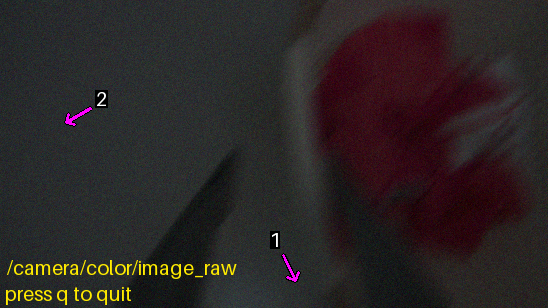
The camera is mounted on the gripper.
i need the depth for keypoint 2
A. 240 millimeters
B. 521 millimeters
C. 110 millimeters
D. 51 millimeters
A.

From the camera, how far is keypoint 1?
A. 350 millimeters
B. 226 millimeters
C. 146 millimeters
B.

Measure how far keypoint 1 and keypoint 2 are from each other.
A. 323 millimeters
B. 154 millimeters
A.

